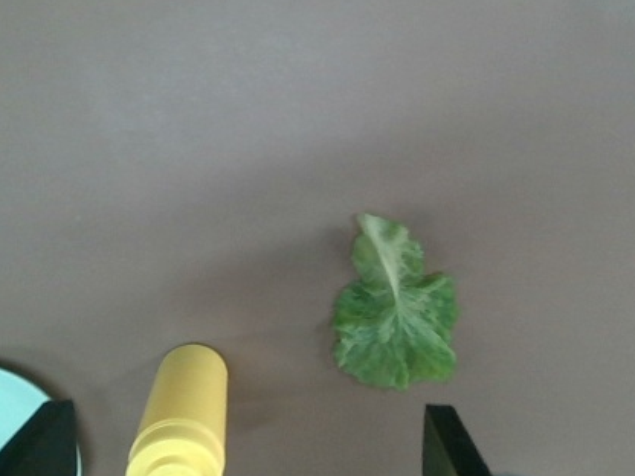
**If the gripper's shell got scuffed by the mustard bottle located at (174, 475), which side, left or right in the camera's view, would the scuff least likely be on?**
right

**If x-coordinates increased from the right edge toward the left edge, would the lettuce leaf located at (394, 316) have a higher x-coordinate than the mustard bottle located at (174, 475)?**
no

